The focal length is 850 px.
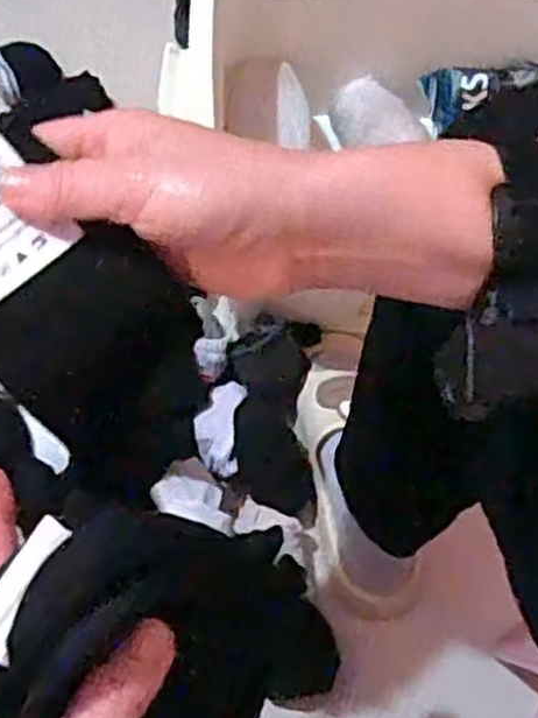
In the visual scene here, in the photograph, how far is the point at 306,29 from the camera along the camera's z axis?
843 mm

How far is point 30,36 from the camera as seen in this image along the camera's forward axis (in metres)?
1.046

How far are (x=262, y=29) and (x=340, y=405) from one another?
38.9 cm

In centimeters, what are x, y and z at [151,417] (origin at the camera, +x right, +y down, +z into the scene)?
(-10.6, 5.2, 77.1)

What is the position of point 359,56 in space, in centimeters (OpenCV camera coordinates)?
(9.6, -32.1, 87.8)

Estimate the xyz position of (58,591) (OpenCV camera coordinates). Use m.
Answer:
(-0.172, 0.187, 0.702)

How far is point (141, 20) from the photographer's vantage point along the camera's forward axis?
1.096 meters

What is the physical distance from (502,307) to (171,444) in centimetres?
48.6

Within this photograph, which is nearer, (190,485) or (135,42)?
(190,485)

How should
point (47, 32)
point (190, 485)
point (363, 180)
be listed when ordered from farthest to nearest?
1. point (47, 32)
2. point (190, 485)
3. point (363, 180)

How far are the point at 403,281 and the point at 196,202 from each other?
0.294ft

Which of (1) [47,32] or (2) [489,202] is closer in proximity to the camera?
(2) [489,202]

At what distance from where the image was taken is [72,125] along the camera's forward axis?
32.6cm

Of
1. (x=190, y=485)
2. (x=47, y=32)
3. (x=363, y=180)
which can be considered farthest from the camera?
(x=47, y=32)

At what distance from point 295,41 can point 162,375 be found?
374 millimetres

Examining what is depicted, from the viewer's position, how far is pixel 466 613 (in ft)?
2.472

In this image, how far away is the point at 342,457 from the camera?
0.700 metres

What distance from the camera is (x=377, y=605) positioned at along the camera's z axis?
760 millimetres

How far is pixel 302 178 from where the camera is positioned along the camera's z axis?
0.305 metres

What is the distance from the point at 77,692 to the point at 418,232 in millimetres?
194

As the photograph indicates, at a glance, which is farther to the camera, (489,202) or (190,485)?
(190,485)

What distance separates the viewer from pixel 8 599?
27.5cm

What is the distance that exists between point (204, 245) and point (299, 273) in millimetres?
39
